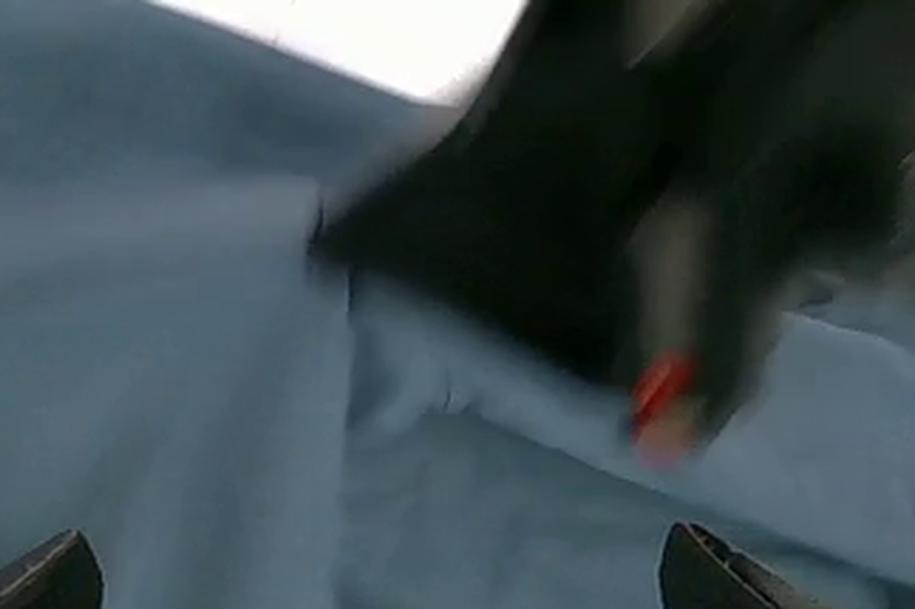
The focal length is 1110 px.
What forward advance puts the fingertips level with the blue-grey t-shirt at (100, 386) in inches? Answer: 5.9 inches
The blue-grey t-shirt at (100, 386) sits on which side of the fingers, left or right? Answer: left
